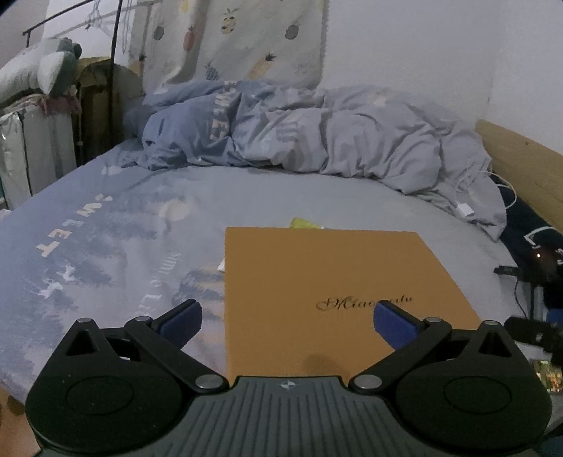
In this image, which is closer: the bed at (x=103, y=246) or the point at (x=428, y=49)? the bed at (x=103, y=246)
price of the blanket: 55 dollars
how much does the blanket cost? the blanket costs 55 dollars.
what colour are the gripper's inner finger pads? dark blue
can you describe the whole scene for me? it's a bedroom with a bed covered in a grayish sheet, with a rumpled blanket near the far side and a patterned curtain behind it. a flat brown item with cursive writing on it lies on the bed, and a black gripper reaches in from the bottom. there are some cables and dark objects off to the right.
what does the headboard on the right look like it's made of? it looks like it's made of wood.
